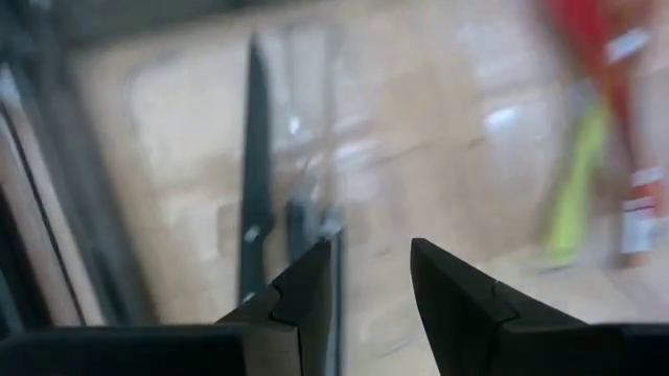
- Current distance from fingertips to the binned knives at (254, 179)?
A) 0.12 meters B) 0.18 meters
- A
